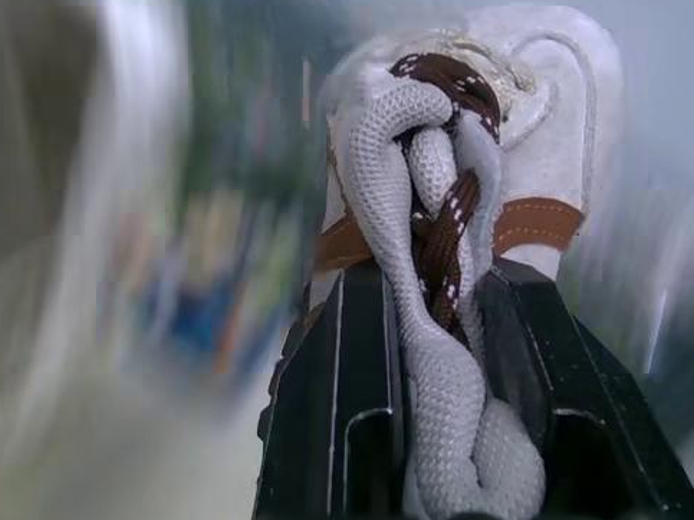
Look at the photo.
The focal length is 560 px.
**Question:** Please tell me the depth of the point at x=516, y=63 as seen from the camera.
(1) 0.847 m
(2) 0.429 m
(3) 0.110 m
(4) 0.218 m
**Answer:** (3)

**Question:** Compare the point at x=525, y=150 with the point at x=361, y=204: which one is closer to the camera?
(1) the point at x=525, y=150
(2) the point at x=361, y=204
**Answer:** (2)

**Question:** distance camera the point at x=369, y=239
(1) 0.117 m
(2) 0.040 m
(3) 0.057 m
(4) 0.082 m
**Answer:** (4)

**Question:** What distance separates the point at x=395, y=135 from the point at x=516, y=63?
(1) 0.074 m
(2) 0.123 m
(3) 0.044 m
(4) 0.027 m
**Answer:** (3)

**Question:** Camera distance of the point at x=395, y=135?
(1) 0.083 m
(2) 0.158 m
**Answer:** (1)

